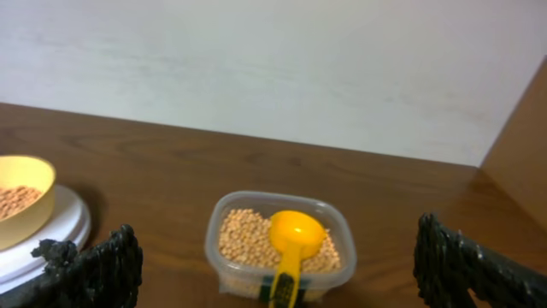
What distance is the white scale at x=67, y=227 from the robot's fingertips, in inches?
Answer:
12.4 in
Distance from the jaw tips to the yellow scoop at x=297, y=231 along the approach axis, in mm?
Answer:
193 mm
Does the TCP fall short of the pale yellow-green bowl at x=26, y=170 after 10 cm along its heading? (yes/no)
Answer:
Yes
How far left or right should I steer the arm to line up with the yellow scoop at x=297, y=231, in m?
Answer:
0.030 m right
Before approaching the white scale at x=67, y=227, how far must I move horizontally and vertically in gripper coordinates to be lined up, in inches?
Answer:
9.0 in left, 5.2 in down
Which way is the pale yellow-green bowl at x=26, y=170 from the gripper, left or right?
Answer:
Left
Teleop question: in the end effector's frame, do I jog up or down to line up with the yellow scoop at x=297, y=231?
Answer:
Down
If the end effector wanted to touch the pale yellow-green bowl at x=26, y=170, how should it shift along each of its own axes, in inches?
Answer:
11.4 in left, 3.3 in down, 8.3 in forward
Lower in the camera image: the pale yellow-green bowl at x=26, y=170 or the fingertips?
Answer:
The fingertips
